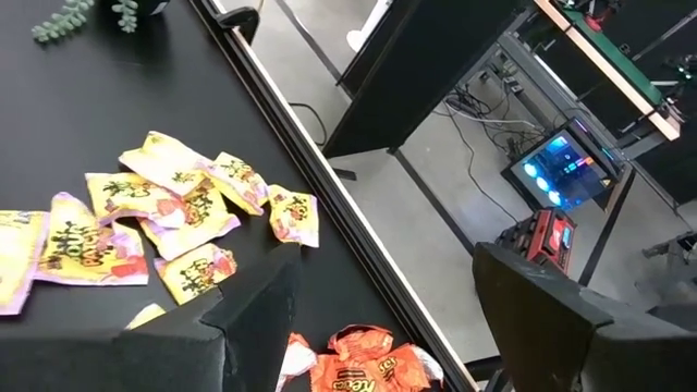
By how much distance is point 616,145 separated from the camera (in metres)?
2.336

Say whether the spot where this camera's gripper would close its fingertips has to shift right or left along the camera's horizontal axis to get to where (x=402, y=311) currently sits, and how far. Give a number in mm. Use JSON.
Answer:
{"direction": "right", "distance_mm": 47}

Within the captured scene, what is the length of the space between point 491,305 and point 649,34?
3800 mm

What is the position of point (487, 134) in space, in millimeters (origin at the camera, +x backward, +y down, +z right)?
(-2701, -486, 1033)

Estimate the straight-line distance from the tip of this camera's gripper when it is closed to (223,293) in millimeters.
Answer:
53

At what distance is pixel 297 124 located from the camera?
49.7 centimetres

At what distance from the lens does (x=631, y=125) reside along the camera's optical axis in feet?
7.359

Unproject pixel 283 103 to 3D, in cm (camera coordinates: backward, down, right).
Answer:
(-50.4, -13.4, -9.9)

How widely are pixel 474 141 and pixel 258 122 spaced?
2.322 metres

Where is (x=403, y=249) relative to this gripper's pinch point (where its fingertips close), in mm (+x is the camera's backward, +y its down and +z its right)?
(-1534, 225, 225)

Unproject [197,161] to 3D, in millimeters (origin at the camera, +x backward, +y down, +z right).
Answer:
(-374, -38, -166)

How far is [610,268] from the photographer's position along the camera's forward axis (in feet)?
8.305

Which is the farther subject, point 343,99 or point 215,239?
point 343,99

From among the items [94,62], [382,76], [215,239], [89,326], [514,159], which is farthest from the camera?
[514,159]

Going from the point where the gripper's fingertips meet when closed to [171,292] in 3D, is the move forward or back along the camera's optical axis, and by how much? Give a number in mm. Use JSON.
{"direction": "forward", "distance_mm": 193}

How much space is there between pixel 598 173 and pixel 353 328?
235.4 centimetres

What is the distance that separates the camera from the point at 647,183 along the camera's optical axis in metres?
4.040

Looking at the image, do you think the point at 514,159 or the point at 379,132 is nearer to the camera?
the point at 379,132

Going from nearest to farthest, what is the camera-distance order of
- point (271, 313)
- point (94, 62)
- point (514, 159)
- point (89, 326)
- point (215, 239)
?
1. point (271, 313)
2. point (89, 326)
3. point (215, 239)
4. point (94, 62)
5. point (514, 159)

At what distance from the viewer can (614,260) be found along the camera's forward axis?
264.5 cm

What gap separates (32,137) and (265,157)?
221 millimetres

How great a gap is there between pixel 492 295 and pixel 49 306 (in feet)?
1.039

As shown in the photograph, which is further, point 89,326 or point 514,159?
point 514,159

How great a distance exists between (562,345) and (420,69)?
4.749ft

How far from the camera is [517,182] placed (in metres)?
2.448

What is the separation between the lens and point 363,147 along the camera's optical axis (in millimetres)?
1750

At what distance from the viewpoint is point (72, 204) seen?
0.908 feet
